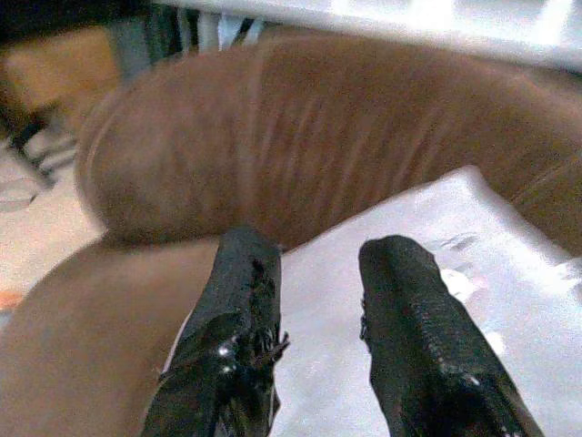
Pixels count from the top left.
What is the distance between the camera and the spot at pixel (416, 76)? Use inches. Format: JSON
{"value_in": 18.5}
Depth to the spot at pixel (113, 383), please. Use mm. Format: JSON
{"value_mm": 459}
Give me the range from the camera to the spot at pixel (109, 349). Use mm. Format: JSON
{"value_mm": 497}
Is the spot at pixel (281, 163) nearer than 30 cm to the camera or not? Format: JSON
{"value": false}
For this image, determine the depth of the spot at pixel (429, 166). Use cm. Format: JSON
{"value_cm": 43.7}
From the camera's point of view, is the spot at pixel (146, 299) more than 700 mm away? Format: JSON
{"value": false}
